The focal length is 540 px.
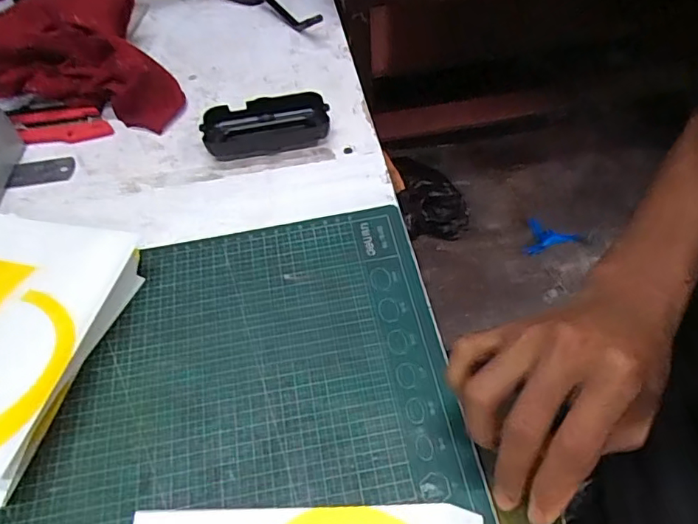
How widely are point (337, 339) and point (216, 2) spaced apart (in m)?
0.534

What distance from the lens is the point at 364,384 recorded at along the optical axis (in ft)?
1.155

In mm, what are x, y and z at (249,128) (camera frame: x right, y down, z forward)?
(-95, -129, 515)

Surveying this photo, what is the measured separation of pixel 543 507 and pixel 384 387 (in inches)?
4.86

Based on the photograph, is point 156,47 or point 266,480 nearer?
point 266,480

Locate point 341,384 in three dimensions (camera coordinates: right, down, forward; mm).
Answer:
(-5, 81, 353)

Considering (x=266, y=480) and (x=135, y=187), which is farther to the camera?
(x=135, y=187)

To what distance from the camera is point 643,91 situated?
129.2cm

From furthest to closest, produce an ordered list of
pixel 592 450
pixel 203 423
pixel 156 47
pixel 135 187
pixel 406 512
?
1. pixel 156 47
2. pixel 135 187
3. pixel 203 423
4. pixel 406 512
5. pixel 592 450

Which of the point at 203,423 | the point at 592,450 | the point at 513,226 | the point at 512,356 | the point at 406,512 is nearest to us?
the point at 592,450

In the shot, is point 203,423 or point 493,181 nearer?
point 203,423

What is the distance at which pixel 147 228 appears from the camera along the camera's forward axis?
453 mm

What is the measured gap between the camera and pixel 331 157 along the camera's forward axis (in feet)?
1.609

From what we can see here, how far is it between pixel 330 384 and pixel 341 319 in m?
0.050

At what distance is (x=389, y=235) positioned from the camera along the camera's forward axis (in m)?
0.422

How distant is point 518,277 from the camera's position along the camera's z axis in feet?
4.085

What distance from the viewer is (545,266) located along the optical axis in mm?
1256

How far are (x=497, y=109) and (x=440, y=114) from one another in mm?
137

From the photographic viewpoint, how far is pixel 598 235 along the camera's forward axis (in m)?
1.275

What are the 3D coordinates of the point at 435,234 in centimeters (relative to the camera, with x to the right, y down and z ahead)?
(21.6, -6.9, 133.4)

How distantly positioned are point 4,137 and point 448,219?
1.024 m

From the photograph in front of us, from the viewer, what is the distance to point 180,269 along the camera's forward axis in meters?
0.422

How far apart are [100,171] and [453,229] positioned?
97.4cm
